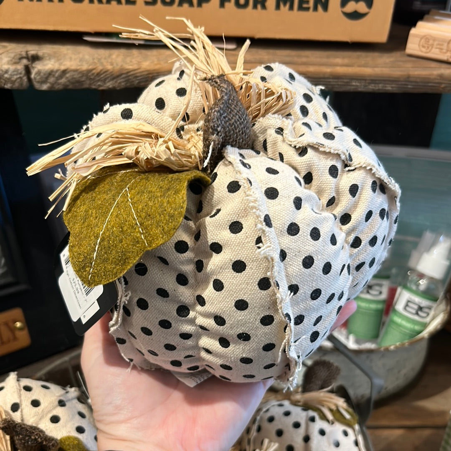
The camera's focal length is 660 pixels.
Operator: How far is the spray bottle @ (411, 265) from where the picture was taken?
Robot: 65.0cm
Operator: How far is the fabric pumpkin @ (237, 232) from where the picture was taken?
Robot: 33.7cm
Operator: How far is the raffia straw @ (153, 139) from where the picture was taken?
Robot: 35.0cm
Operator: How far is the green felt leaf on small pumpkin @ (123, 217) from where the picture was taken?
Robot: 32.7cm
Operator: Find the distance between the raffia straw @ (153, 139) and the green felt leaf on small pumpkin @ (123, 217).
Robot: 4.9cm
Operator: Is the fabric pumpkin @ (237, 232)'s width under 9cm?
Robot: No
